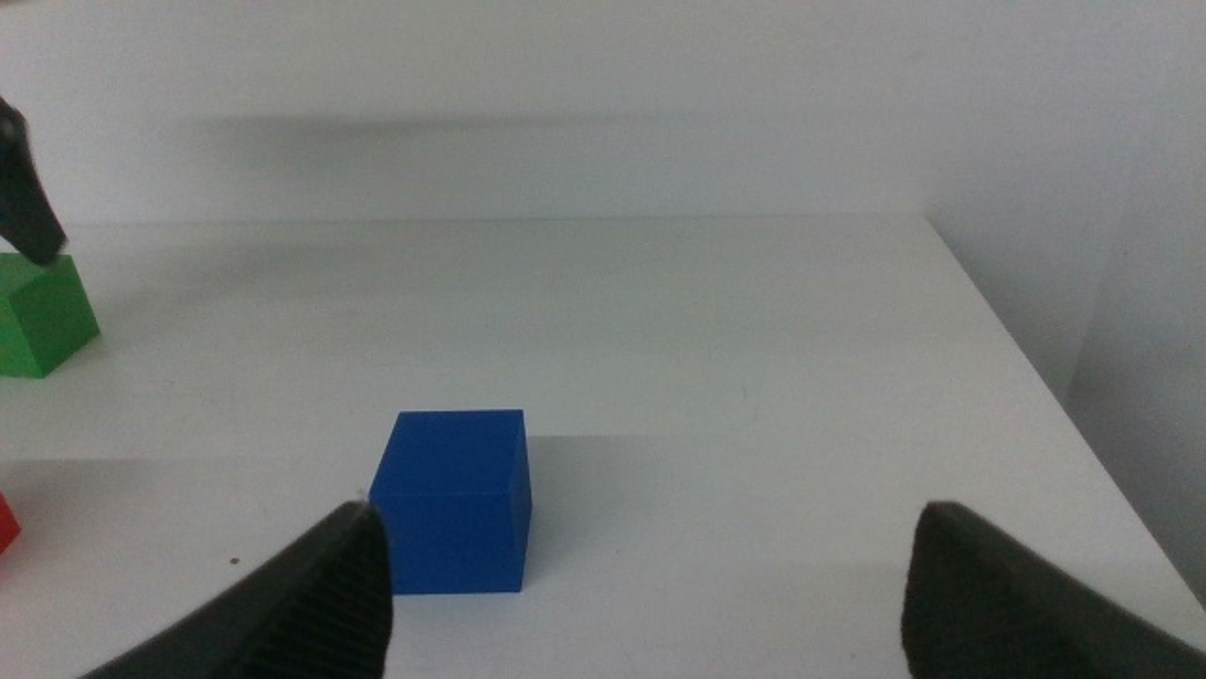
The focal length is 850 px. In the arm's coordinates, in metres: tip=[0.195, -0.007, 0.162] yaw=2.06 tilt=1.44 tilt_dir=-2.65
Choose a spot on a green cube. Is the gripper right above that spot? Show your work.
Green cube: at (38, 310)
Spot straight below the gripper: below the picture
Offset right in the picture: about -0.306 m
Offset up in the picture: about 0.314 m
Picture right, in the arm's axes = (cos(yaw), sin(yaw)) = (cos(2.06), sin(2.06)) = (-0.470, 0.883)
Picture up, in the arm's axes = (-sin(yaw), cos(yaw)) = (-0.883, -0.470)
Move = offset right * picture right + offset up * picture up = -0.306 * (-0.470, 0.883) + 0.314 * (-0.883, -0.470) = (-0.133, -0.418) m
Goal = tip + move = (0.195, -0.007) + (-0.133, -0.418) = (0.062, -0.425) m
Distance to move = sqrt((-0.133)^2 + (-0.418)^2) = 0.439 m
Lined up (within 0.02 m)? 0.439 >= 0.02, so no
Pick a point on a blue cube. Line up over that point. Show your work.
Blue cube: at (453, 500)
Spot straight below the gripper: below the picture
Offset right in the picture: about -0.060 m
Offset up in the picture: about 0.141 m
Picture right, in the arm's axes = (cos(yaw), sin(yaw)) = (cos(2.06), sin(2.06)) = (-0.470, 0.883)
Picture up, in the arm's axes = (-sin(yaw), cos(yaw)) = (-0.883, -0.470)
Move = offset right * picture right + offset up * picture up = -0.060 * (-0.470, 0.883) + 0.141 * (-0.883, -0.470) = (-0.096, -0.119) m
Goal = tip + move = (0.195, -0.007) + (-0.096, -0.119) = (0.099, -0.126) m
Distance to move = sqrt((-0.096)^2 + (-0.119)^2) = 0.153 m
Lined up before moving (within 0.02 m)? 0.153 >= 0.02, so no
